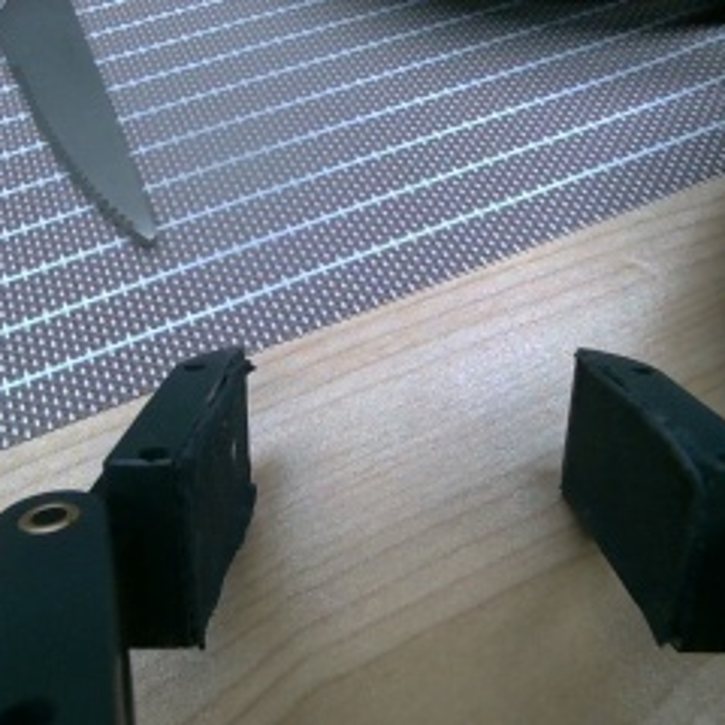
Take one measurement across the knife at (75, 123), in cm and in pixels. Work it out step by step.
Actual size ≈ 1.7 cm
Opposite edges: (47, 138), (112, 106)
Size in the image = √((112 - 47)² + (138 - 106)²) = 72 px
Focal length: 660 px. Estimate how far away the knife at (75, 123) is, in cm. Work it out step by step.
Distance = focal length × actual size / size in the image = 660 × 1.7 / 72 = 15.6 cm
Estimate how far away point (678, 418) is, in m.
0.073
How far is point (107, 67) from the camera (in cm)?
16.6
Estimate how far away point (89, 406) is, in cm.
11.6
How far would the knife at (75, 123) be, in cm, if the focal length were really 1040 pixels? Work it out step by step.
Distance = focal length × actual size / size in the image = 1040 × 1.7 / 72 = 24.6 cm
